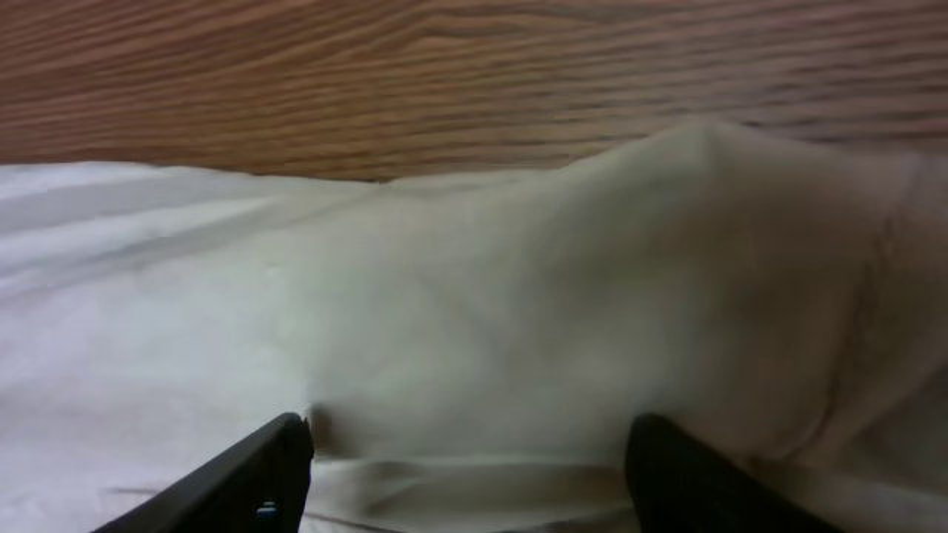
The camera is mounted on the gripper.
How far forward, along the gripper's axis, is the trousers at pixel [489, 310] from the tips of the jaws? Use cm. approximately 2.3 cm
